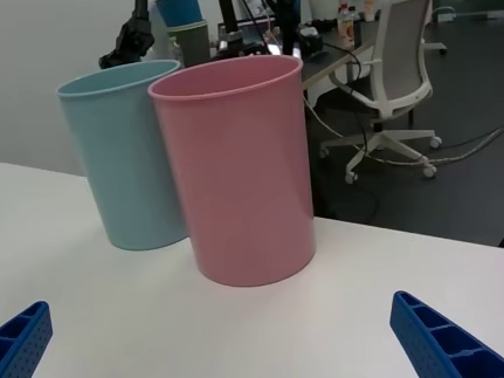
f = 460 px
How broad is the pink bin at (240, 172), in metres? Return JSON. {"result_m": 0.143}
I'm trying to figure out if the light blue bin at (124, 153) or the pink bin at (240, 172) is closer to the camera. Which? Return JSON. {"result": "pink bin"}
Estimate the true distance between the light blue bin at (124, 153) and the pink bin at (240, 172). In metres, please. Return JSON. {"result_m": 0.179}
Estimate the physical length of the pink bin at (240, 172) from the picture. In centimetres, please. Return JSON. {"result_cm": 26.7}
